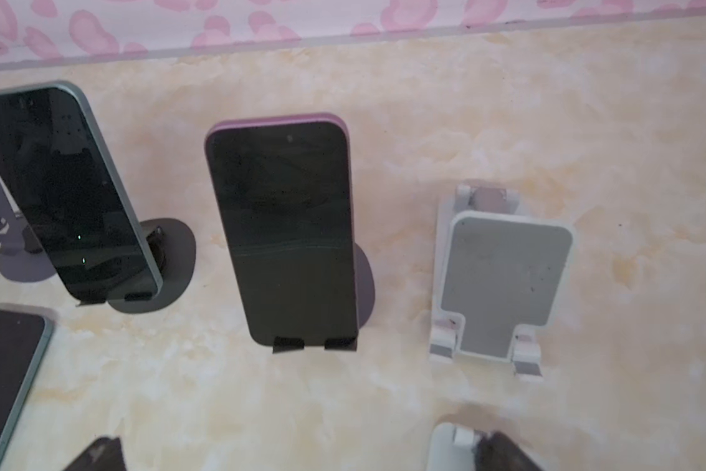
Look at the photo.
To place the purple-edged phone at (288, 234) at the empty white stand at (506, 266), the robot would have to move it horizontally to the right in the image.
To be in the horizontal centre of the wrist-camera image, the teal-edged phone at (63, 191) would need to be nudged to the right.
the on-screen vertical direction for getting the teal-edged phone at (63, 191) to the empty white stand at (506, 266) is down
